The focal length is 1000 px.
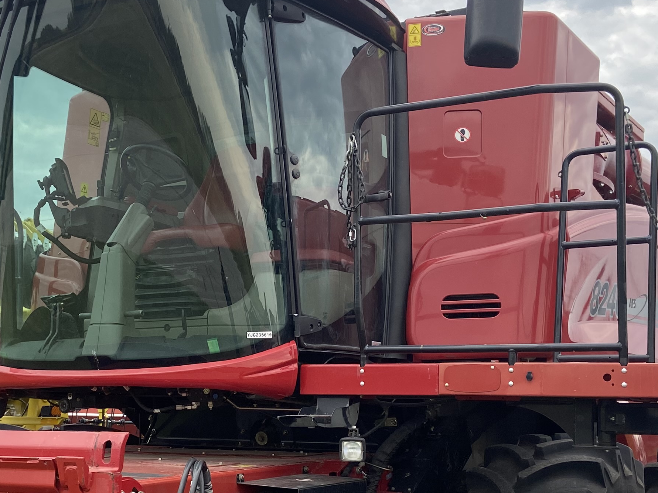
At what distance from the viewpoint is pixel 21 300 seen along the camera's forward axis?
4071 mm

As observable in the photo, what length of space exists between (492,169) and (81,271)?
1937 mm

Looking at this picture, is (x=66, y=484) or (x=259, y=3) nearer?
(x=66, y=484)

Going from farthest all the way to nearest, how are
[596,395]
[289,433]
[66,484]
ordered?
1. [289,433]
2. [596,395]
3. [66,484]

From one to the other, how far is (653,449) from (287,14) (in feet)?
10.4

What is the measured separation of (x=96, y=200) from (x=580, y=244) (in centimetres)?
186

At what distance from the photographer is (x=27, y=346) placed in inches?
159

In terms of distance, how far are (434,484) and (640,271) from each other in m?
1.88

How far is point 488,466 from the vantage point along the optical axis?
369 centimetres

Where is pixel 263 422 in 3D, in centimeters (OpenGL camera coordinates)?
(-29, -78, -439)

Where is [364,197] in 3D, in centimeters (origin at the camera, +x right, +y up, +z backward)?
(15, 20, -432)

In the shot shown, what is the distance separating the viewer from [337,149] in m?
4.22

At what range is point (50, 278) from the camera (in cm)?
398

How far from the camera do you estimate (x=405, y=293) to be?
4465mm

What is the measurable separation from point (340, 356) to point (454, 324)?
0.66 m

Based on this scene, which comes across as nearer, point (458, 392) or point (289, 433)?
point (458, 392)

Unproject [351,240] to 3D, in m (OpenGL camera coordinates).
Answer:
(0.09, 0.02, -3.98)

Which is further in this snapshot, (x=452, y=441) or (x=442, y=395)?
(x=452, y=441)

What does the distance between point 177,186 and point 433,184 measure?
1.43 metres

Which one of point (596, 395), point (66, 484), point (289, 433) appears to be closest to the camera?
point (66, 484)

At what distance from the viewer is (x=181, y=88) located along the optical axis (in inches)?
148

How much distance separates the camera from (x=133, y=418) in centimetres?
464

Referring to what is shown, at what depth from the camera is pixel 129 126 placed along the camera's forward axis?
3829 millimetres
